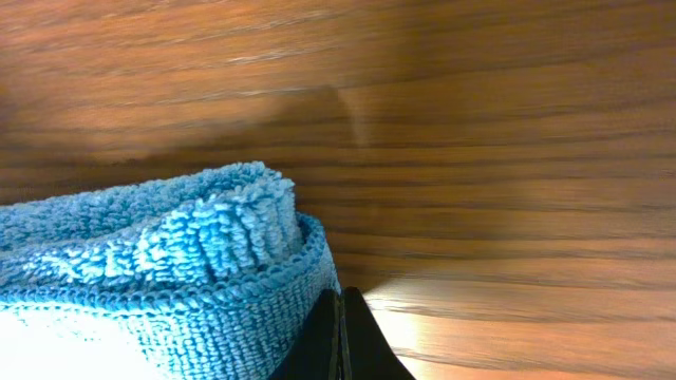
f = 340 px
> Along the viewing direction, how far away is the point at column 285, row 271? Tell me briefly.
Around 78 millimetres.
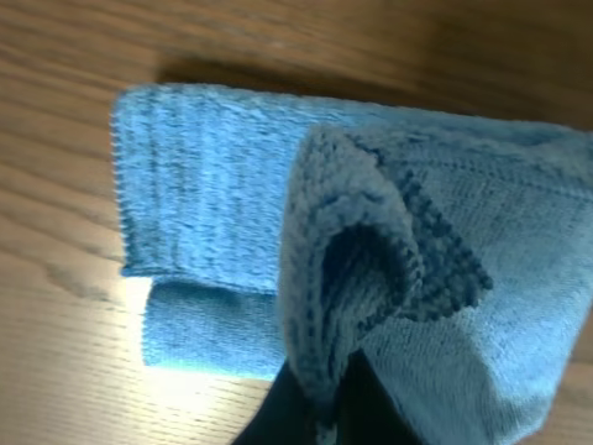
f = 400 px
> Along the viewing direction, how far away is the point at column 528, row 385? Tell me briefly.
Around 145 millimetres.
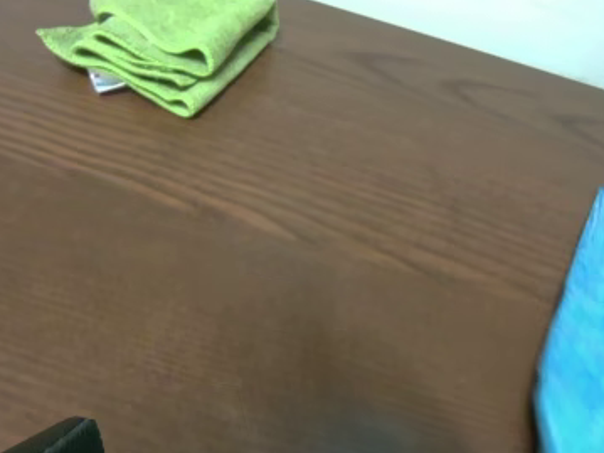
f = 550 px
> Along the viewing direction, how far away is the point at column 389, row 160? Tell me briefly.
Around 394 millimetres.
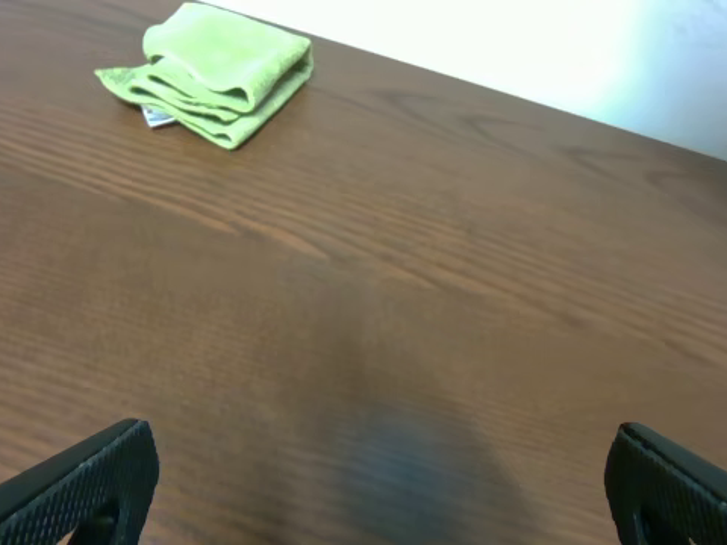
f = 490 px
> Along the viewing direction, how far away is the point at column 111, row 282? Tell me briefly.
Around 271 millimetres.
